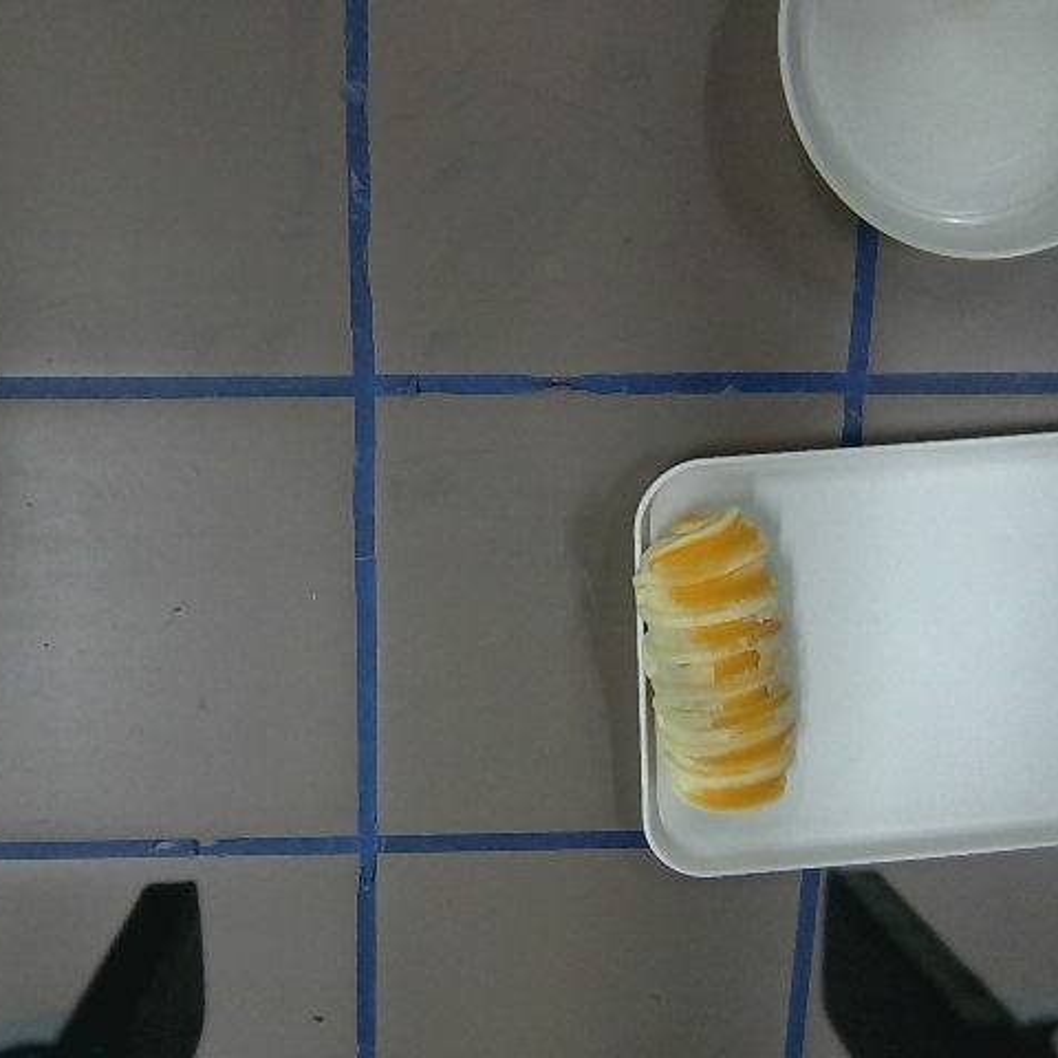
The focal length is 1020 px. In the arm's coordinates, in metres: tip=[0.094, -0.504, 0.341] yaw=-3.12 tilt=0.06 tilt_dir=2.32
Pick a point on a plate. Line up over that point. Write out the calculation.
Plate: pixel (951, 574)
Spot straight below the gripper: (431, 547)
Error right in the image: about 0.259 m
Error up in the image: about -0.021 m
Image right, in the arm's axes = (cos(yaw), sin(yaw)) = (cos(-3.12), sin(-3.12)) = (-1.000, -0.022)
Image up, in the arm's axes = (-sin(yaw), cos(yaw)) = (0.022, -1.000)
Move = error right * image right + error up * image up = 0.259 * (-1.000, -0.022) + (-0.021) * (0.022, -1.000) = (-0.259, 0.015) m
Goal = tip + move = (0.094, -0.504) + (-0.259, 0.015) = (-0.165, -0.489) m
Length of the move = sqrt((-0.259)^2 + 0.015^2) = 0.259 m
Already lined up (within 0.02 m)? 0.259 >= 0.02, so no
